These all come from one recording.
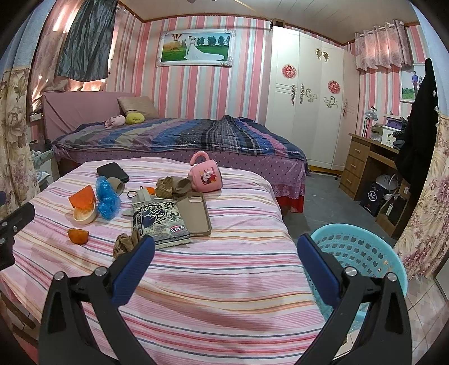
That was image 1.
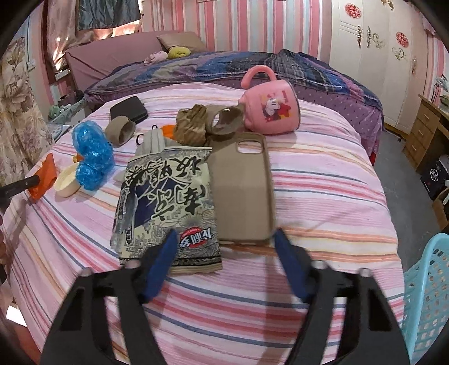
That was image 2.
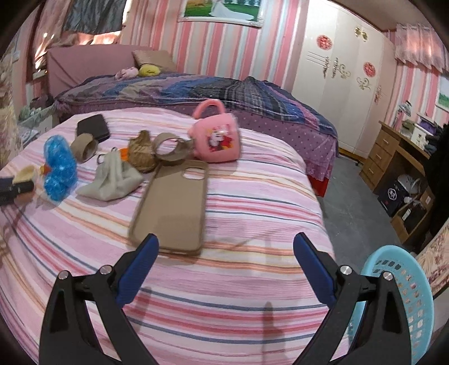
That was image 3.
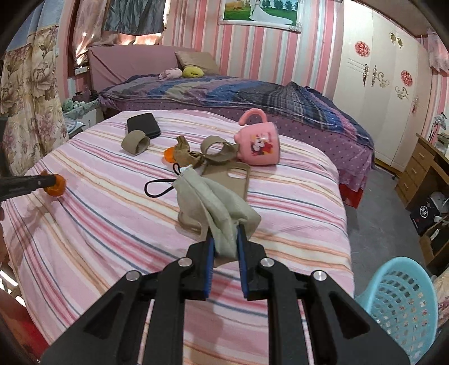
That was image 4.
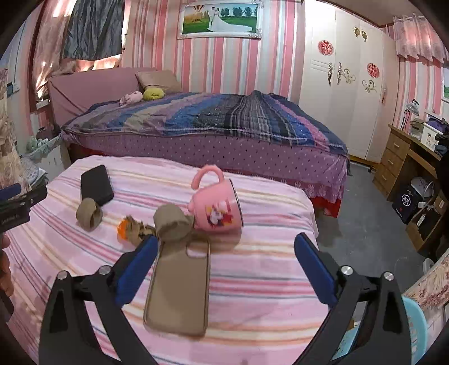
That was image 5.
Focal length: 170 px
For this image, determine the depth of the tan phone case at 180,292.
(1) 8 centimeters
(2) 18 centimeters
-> 2
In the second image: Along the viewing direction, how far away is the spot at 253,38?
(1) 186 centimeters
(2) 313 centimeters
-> 1
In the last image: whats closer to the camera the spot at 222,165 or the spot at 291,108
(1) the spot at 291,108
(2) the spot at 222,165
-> 2
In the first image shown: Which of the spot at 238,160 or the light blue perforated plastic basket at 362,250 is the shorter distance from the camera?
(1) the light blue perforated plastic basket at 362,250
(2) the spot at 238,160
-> 1
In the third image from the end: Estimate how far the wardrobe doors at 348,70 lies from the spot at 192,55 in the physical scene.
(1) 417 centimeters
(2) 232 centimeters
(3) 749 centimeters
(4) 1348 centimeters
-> 2
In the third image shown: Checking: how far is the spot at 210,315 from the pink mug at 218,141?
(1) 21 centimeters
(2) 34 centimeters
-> 1
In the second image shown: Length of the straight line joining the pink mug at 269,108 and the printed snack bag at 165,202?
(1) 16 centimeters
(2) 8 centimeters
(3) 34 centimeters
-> 1
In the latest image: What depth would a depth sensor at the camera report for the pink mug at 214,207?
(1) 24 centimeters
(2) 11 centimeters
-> 1
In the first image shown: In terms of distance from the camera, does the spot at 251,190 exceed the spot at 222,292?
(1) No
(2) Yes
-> 2
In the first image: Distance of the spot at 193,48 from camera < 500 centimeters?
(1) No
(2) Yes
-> 2
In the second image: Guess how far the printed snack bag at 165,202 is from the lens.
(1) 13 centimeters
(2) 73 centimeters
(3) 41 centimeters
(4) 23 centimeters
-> 1
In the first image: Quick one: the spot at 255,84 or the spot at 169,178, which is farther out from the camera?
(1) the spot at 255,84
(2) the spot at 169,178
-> 1
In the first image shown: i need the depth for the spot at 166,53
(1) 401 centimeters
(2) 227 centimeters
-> 2
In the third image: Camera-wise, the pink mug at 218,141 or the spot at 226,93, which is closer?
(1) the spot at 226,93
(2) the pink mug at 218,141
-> 2
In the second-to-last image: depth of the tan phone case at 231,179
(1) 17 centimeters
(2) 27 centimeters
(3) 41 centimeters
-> 2
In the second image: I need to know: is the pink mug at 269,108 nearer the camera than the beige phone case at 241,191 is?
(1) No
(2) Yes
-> 1
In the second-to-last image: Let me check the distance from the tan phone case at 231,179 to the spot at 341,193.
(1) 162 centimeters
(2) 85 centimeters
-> 2
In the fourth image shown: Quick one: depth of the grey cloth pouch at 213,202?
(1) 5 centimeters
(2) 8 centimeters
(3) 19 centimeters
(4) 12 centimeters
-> 4
